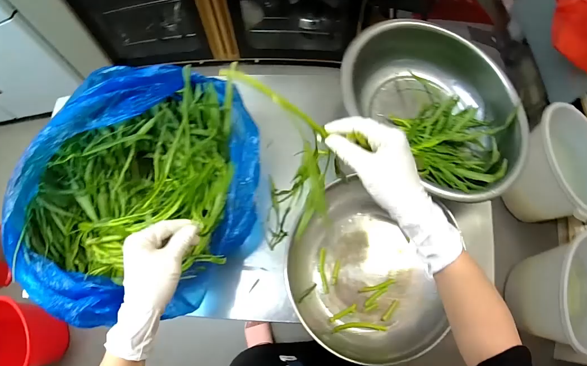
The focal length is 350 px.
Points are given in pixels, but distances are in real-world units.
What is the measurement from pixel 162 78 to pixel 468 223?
623 millimetres

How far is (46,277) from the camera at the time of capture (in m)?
0.396

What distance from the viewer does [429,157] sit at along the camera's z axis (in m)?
0.602

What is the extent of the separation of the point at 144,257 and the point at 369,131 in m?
0.258

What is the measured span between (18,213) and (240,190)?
348mm

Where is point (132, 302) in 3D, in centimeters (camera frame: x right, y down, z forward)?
(-16.2, 11.8, 30.5)

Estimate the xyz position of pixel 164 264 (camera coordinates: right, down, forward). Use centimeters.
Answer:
(-13.0, 8.1, 32.4)

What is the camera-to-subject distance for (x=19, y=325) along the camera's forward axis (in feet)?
2.950

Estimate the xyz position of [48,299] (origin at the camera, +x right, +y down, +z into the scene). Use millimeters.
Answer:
(-349, 152, 381)

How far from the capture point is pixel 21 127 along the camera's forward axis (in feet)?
5.181

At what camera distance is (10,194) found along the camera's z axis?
37.2 centimetres

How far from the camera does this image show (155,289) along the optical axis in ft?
1.022

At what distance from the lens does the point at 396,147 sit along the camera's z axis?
326mm

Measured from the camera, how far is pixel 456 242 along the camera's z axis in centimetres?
32.1

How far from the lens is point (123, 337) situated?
0.289 m
